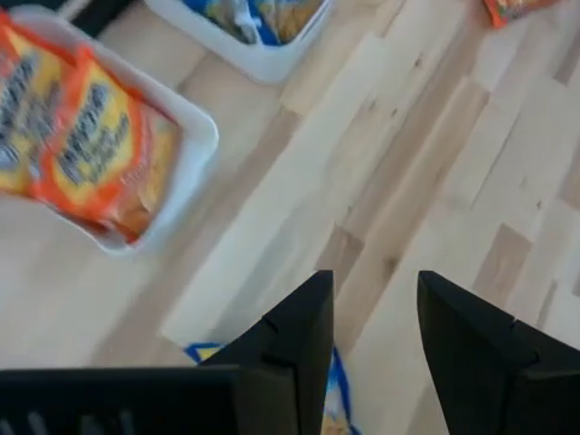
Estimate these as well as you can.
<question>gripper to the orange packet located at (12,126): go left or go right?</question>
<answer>left</answer>
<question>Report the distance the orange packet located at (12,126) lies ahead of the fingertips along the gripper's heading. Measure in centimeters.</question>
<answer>20.0 cm</answer>
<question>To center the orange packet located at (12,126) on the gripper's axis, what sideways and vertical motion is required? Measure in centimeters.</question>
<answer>left 25.6 cm and up 2.4 cm</answer>
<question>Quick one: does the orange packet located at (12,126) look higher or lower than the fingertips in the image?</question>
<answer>higher</answer>
